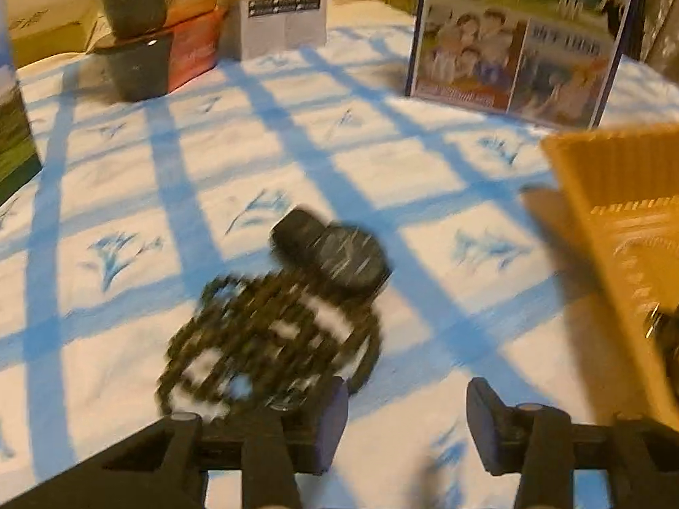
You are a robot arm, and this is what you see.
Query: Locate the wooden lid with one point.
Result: not in this picture
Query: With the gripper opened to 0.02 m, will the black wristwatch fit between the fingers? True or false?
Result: false
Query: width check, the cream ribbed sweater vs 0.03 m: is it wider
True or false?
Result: not in view
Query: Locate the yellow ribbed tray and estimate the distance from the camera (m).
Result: (623, 174), 0.352 m
